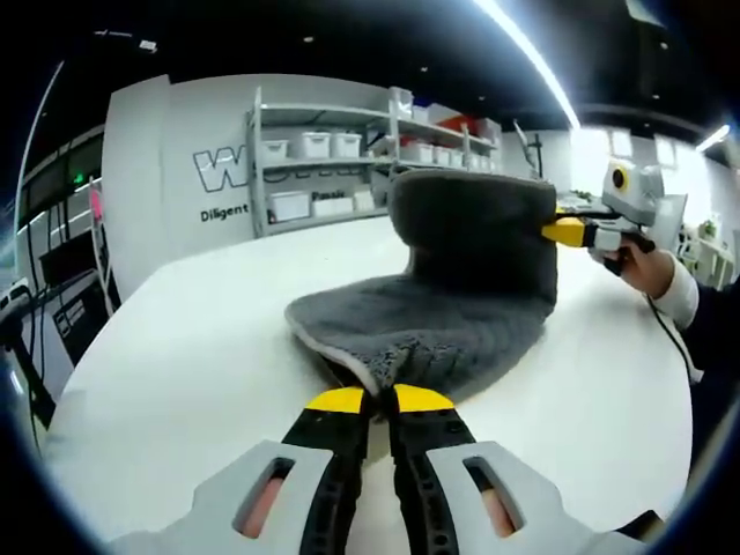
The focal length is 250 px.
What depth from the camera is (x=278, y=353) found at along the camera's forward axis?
0.661ft

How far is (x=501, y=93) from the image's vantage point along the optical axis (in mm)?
2936

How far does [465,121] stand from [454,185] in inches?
200.37

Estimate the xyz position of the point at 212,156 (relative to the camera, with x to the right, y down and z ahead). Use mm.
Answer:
(-1673, -1250, 1898)

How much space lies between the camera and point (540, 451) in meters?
0.08

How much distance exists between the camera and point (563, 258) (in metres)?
0.40

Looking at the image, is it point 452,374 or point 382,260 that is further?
point 382,260

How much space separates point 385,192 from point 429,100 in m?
2.05

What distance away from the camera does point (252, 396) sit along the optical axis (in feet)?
0.49

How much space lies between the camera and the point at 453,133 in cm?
302.9

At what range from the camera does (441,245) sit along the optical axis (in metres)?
0.22

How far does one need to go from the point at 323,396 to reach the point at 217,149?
9.175ft

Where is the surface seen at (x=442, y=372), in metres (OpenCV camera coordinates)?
(0.039, 0.055, 0.131)

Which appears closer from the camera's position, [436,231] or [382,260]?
[436,231]

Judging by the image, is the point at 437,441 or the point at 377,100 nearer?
the point at 437,441

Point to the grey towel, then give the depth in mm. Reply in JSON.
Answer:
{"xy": [427, 323], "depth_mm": 182}

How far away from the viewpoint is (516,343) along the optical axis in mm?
163

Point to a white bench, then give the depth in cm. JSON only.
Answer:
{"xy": [174, 360], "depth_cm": 18.0}

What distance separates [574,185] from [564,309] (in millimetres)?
5473
